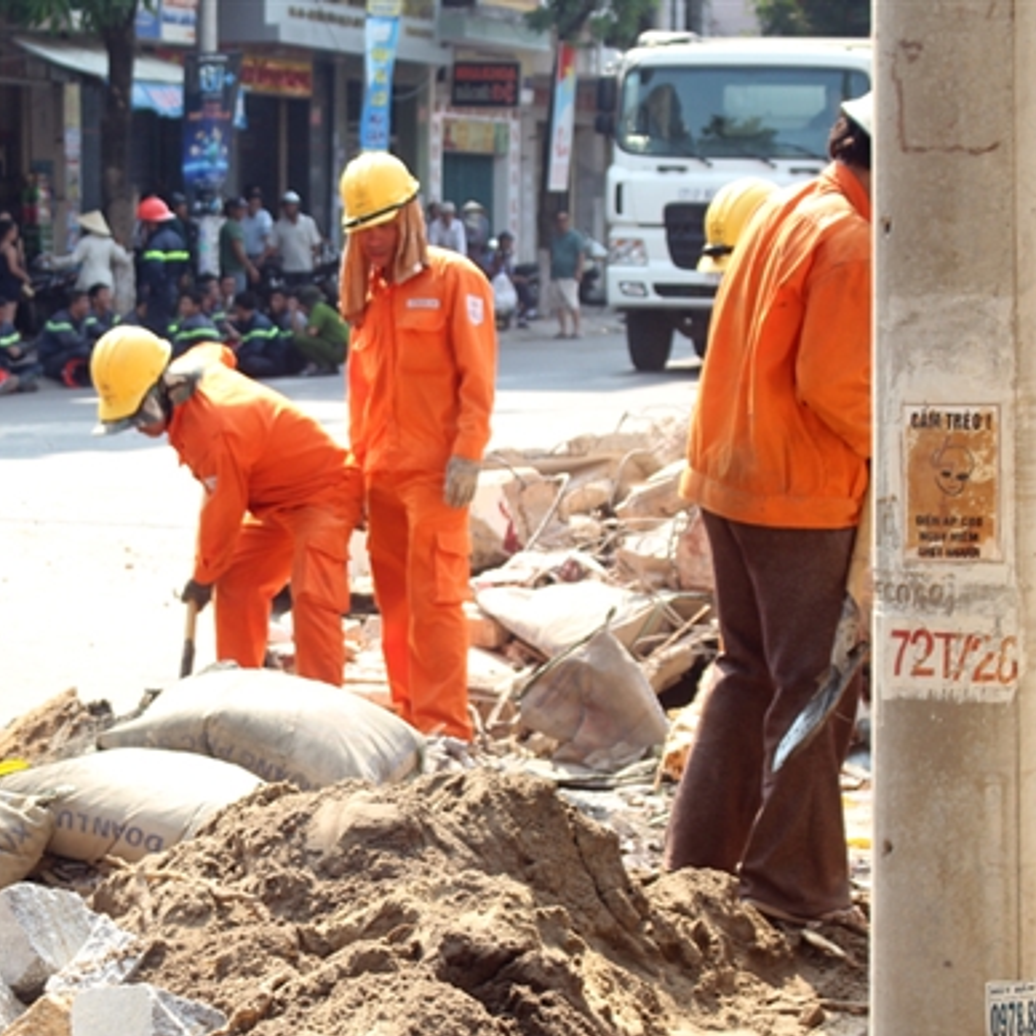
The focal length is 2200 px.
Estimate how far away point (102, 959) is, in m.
4.039
